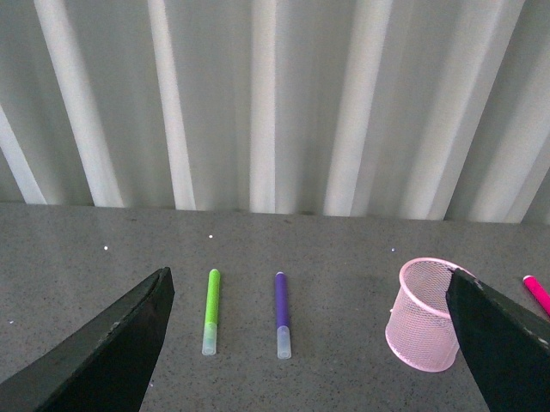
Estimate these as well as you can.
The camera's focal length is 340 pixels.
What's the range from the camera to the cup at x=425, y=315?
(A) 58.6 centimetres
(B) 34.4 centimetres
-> (B) 34.4 centimetres
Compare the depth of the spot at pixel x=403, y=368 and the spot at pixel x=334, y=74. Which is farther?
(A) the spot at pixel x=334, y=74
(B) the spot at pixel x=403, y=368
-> (A) the spot at pixel x=334, y=74
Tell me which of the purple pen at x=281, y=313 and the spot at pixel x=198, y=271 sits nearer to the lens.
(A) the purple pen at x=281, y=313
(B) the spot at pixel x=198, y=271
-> (A) the purple pen at x=281, y=313
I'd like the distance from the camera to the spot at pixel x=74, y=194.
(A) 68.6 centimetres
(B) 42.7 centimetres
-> (A) 68.6 centimetres
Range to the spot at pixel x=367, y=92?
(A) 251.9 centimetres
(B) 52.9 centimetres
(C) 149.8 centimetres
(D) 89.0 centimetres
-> (B) 52.9 centimetres
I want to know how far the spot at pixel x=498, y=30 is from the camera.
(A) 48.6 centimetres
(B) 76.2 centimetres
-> (A) 48.6 centimetres
